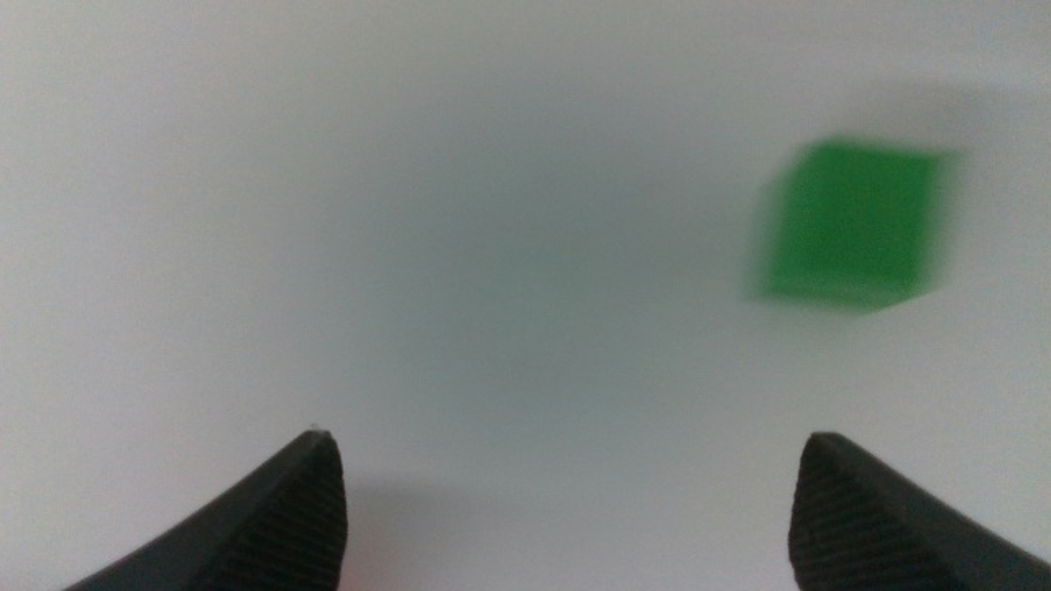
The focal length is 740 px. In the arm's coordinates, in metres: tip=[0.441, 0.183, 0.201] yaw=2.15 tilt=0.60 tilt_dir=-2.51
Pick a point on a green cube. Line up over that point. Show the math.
Green cube: pixel (859, 189)
Going straight down, the gripper lands at: (557, 492)
Gap right in the picture ~ 0.106 m
Gap up in the picture ~ 0.104 m
Picture right, in the arm's axes = (cos(yaw), sin(yaw)) = (cos(2.15), sin(2.15)) = (-0.547, 0.837)
Picture up, in the arm's axes = (-sin(yaw), cos(yaw)) = (-0.837, -0.547)
Move = gap right * picture right + gap up * picture up = 0.106 * (-0.547, 0.837) + 0.104 * (-0.837, -0.547) = (-0.145, 0.032) m
Target = tip + move = (0.441, 0.183) + (-0.145, 0.032) = (0.296, 0.215) m
Distance to move = sqrt((-0.145)**2 + 0.032**2) = 0.148 m
Lined up already (within 0.02 m)? 0.148 >= 0.02, so no
